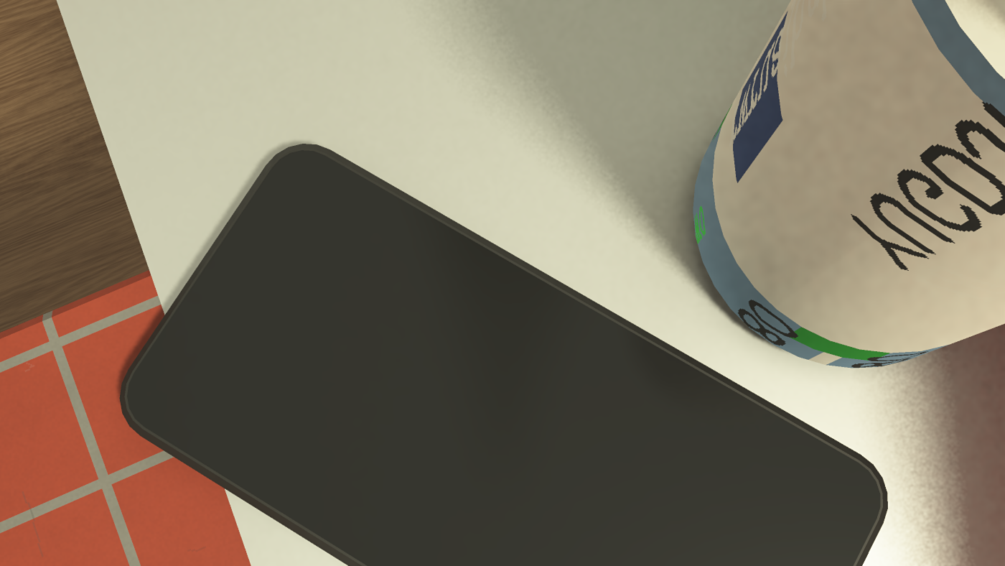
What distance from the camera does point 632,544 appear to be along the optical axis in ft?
0.65

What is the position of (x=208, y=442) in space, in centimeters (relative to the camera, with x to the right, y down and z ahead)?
(-5.7, 3.1, 20.1)

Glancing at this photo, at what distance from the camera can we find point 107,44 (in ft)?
0.75

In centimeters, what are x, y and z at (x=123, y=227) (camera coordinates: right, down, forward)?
(-31.6, -4.6, 86.7)

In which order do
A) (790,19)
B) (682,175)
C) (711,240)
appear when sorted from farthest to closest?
(682,175)
(711,240)
(790,19)

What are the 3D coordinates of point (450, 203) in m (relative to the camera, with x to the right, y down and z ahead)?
(-0.011, -0.017, 0.220)

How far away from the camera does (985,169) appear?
110 millimetres

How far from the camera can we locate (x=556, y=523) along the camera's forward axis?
0.649 feet

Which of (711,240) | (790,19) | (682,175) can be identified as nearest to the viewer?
(790,19)

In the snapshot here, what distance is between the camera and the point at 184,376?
204 millimetres

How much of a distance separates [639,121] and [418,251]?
0.06 metres

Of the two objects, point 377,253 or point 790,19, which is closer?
point 790,19

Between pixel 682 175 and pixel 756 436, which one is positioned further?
pixel 682 175

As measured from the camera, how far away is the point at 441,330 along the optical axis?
8.10 inches

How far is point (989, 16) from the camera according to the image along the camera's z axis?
0.317 feet

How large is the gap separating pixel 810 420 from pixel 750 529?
1.08 inches

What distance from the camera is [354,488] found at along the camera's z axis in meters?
0.20

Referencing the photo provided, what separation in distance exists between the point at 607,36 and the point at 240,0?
82mm

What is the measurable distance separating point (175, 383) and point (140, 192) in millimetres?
44

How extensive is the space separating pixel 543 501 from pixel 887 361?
7.1cm

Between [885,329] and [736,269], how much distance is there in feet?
0.10

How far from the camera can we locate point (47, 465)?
20.8 centimetres
